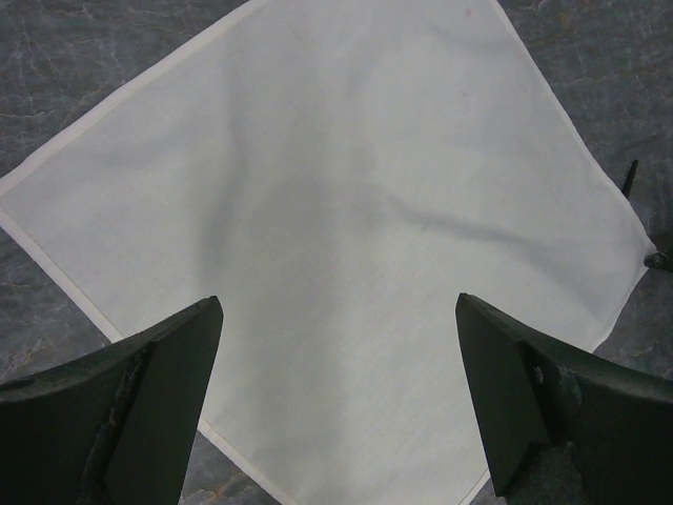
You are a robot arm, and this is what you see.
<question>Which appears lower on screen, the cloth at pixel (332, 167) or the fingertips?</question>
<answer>the fingertips</answer>
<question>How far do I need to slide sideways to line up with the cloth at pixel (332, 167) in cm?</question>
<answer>left by 0.7</answer>
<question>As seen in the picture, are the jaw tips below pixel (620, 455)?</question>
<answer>no</answer>
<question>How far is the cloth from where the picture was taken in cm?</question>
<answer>36.9</answer>
